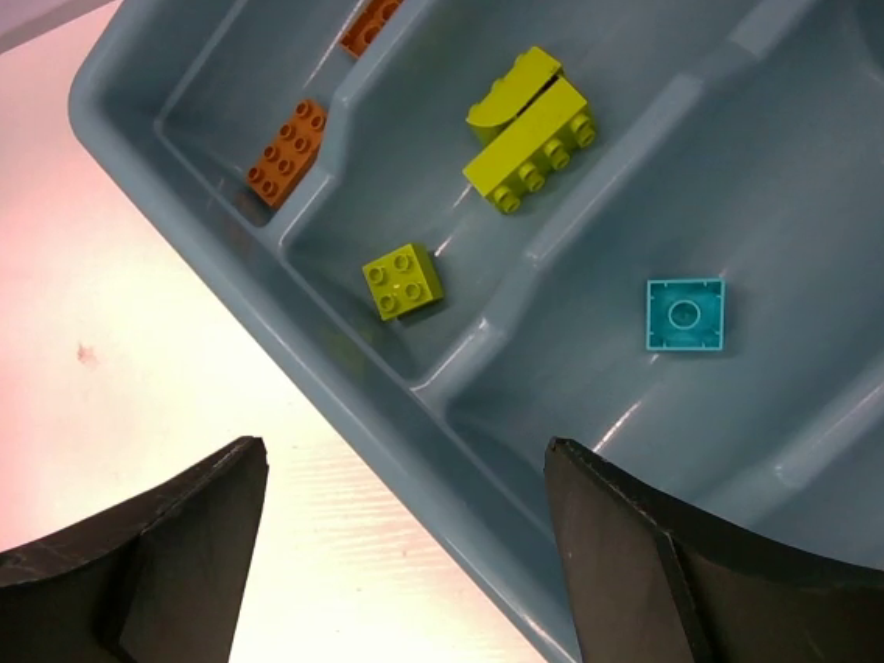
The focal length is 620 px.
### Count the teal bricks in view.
There is one teal brick.

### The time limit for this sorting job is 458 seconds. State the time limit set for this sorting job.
458 seconds

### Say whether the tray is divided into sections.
Yes, it is divided.

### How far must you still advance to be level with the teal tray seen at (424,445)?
0.06m

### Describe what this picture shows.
A gripper's two dark fingers are near a blue-grey divided tray holding orange, yellow-green and teal toy bricks on a pale surface.

